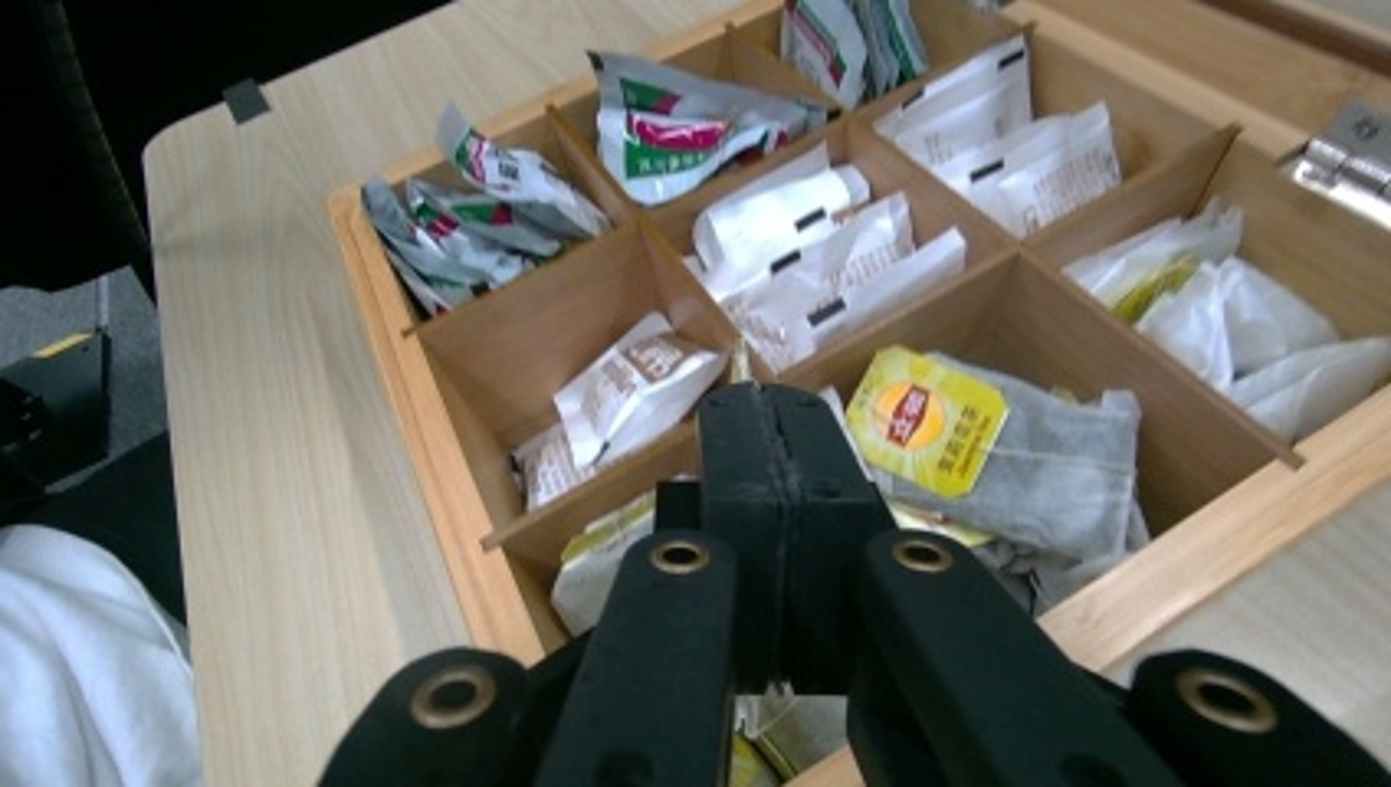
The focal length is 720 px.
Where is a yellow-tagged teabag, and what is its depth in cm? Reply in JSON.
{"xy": [923, 414], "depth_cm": 16.2}
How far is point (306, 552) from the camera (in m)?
0.24
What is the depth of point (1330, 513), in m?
0.12
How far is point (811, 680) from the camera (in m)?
0.08
